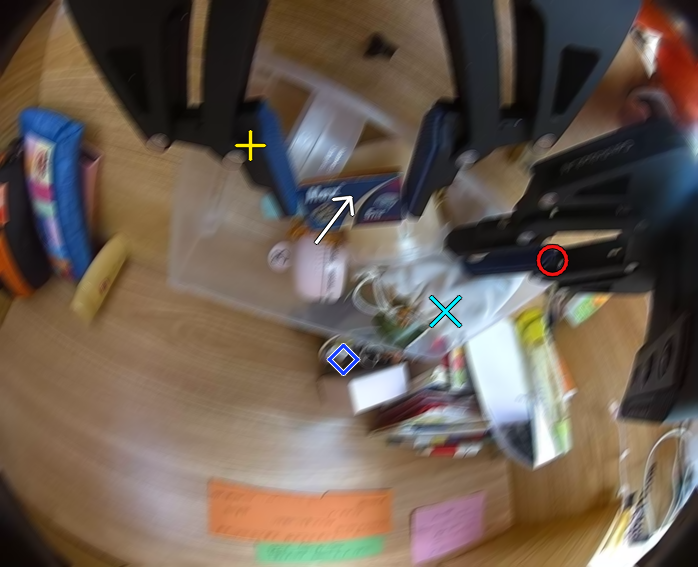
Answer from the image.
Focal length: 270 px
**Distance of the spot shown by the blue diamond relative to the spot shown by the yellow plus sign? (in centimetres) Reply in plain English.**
About 24.8 cm, straight-line.

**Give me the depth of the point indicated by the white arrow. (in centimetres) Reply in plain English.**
About 11.9 cm.

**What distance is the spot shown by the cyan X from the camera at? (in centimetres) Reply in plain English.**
Close to 16.4 cm.

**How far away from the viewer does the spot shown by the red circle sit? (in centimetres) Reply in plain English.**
The depth is 12.2 cm.

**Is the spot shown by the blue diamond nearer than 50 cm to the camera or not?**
Yes.

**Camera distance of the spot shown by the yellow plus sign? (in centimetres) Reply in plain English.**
About 7.2 cm.

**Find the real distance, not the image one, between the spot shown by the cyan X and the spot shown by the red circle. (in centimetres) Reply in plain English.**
It's about 7.5 cm.

